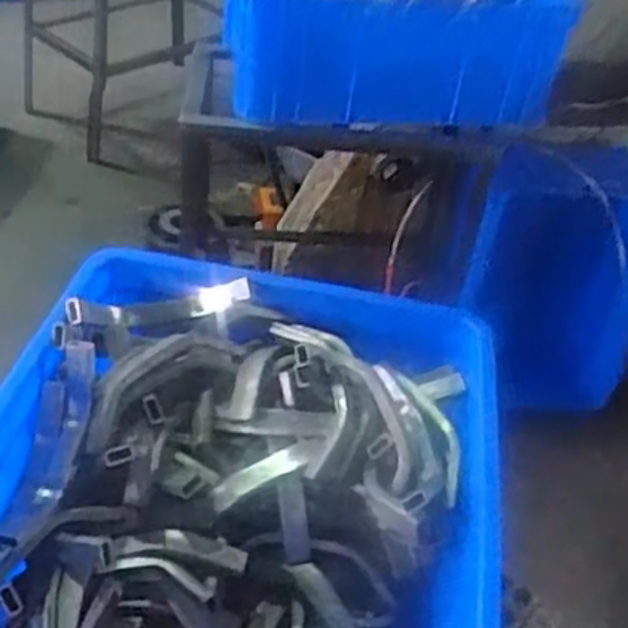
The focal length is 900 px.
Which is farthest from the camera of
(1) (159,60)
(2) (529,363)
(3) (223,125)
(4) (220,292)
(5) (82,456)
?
(1) (159,60)

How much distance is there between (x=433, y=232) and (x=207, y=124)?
55.7cm

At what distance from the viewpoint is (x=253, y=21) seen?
4.466 feet

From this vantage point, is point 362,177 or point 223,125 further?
point 362,177

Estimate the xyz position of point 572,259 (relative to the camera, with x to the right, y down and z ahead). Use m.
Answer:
(0.474, -0.100, 1.672)

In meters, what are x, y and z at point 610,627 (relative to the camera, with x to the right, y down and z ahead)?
(0.489, 0.517, 1.517)

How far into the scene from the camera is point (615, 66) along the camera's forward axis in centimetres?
169.5

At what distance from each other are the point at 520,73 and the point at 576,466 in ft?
2.590

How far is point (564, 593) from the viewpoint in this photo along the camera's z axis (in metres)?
1.561

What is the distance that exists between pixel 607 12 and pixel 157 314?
4.039 feet

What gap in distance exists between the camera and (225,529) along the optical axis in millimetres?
688

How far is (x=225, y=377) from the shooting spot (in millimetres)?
732

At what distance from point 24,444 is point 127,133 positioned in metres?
2.218

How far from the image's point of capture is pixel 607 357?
181.8 centimetres

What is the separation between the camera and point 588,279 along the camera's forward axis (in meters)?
1.705

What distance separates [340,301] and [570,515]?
1093mm

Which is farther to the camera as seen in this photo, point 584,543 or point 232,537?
point 584,543

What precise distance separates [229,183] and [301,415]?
5.790 ft

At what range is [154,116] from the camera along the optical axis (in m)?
2.641

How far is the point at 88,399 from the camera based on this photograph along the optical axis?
68.3 cm

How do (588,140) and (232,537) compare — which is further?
(588,140)

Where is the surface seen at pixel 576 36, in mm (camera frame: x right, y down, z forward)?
(486, -514, 1676)

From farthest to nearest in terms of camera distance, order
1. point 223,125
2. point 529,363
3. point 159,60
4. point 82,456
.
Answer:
point 159,60, point 529,363, point 223,125, point 82,456
